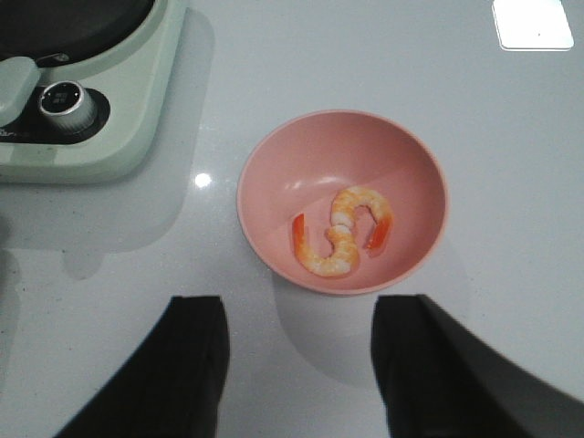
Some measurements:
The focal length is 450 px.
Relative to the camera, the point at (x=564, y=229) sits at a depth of 325 mm.
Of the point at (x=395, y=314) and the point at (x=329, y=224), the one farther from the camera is the point at (x=329, y=224).
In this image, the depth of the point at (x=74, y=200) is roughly 365 mm.
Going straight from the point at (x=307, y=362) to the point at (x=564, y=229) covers 207 mm.
